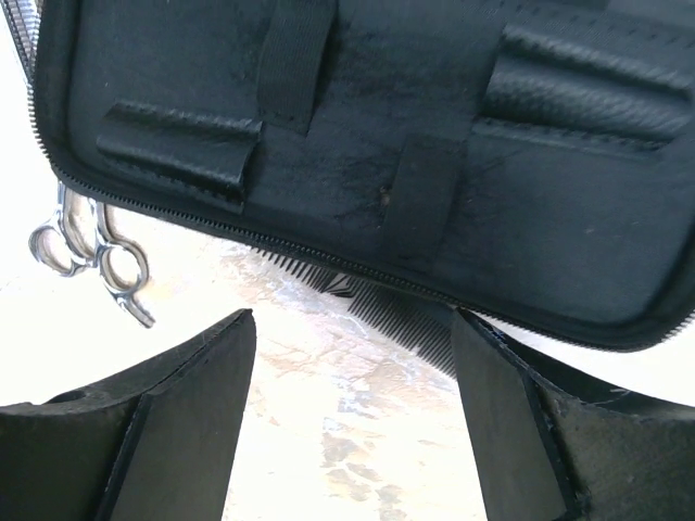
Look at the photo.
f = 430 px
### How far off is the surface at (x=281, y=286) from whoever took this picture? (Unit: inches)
7.2

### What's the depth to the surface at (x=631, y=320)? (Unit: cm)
13.2

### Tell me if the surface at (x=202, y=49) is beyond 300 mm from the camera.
no

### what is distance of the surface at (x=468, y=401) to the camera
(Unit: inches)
4.9

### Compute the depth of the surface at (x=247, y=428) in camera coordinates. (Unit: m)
0.221

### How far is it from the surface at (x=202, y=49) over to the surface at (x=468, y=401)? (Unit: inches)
5.4

